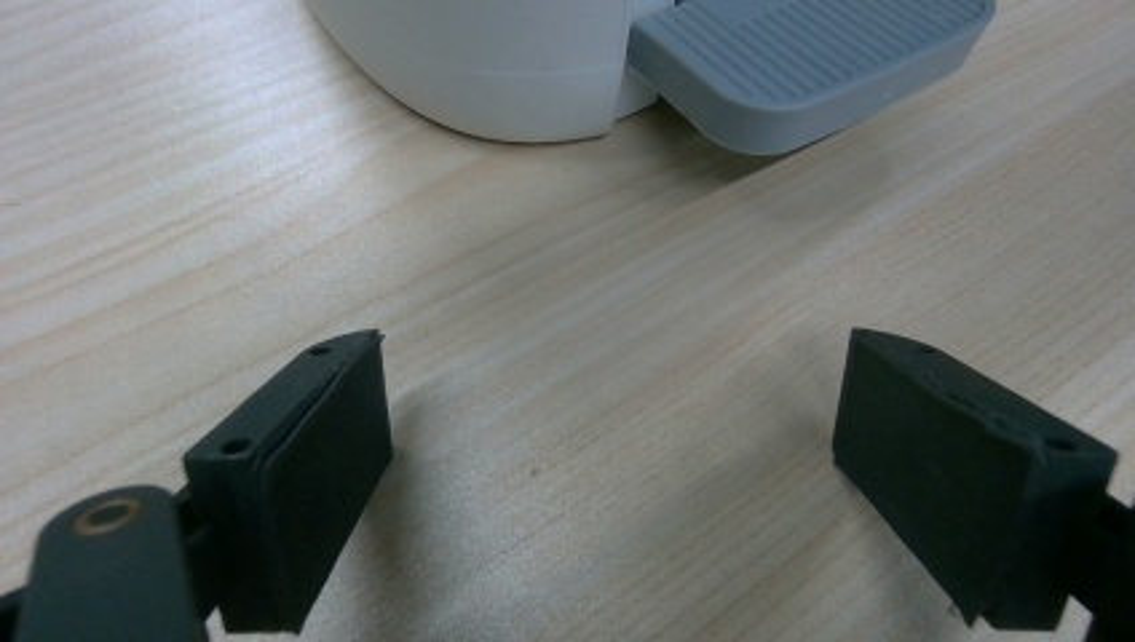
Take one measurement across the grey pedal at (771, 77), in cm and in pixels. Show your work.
Physical span ~ 6.2 cm
Endpoints: (643, 77), (943, 77)
Span in the image = 943 - 643 = 300 px
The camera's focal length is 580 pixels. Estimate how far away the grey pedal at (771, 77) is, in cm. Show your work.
Depth = focal length * physical span / span in the image = 580 * 6.2 / 300 = 12.0 cm
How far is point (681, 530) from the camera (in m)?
0.099
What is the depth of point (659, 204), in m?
0.136
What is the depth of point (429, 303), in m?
0.121
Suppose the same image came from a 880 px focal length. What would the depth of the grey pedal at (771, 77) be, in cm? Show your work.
Depth = focal length * physical span / span in the image = 880 * 6.2 / 300 = 18.2 cm
